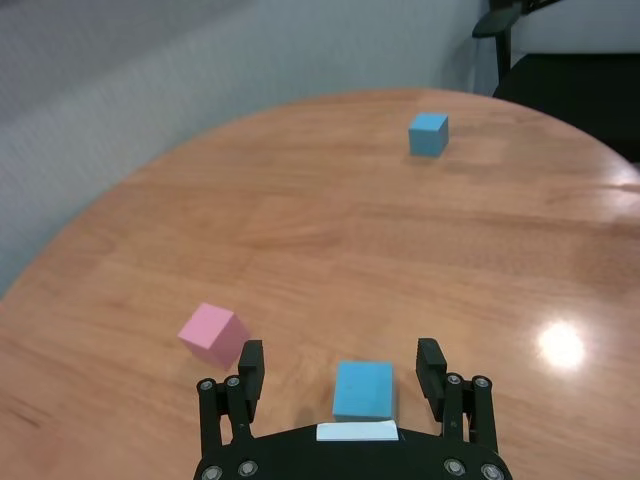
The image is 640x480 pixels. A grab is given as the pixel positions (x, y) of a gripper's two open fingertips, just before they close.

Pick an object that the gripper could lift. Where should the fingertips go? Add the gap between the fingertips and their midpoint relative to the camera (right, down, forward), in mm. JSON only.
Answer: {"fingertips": [[405, 140], [455, 144]], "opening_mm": 51, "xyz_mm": [116, -103, 396]}

